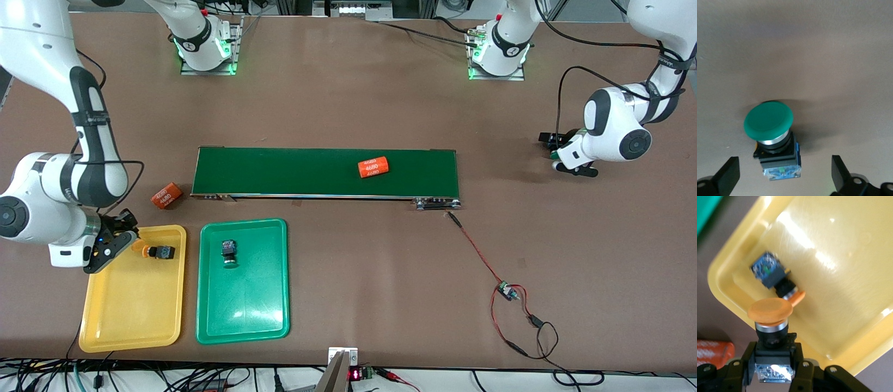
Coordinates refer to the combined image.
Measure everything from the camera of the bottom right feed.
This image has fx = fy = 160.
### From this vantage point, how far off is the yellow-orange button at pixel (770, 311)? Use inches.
5.2

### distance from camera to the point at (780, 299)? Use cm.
14.7

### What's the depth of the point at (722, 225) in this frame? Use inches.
8.5

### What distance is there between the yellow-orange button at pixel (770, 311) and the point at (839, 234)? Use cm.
15.2

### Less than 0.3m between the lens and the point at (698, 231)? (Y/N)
Y

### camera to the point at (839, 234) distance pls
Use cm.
21.7

